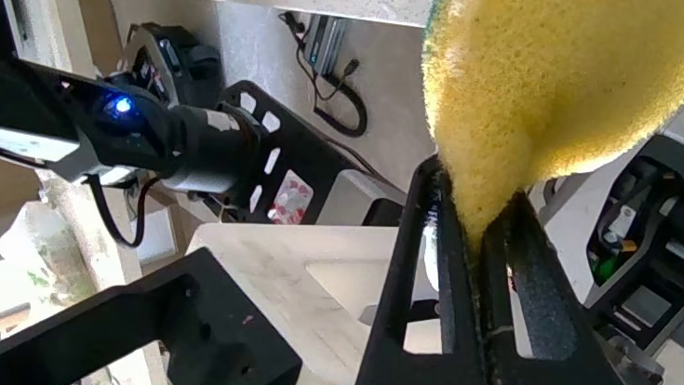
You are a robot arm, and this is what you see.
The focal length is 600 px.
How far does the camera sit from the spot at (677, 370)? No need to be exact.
103 centimetres

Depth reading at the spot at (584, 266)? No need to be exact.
109 centimetres

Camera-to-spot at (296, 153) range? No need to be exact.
62 centimetres

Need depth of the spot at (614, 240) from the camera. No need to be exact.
104 centimetres

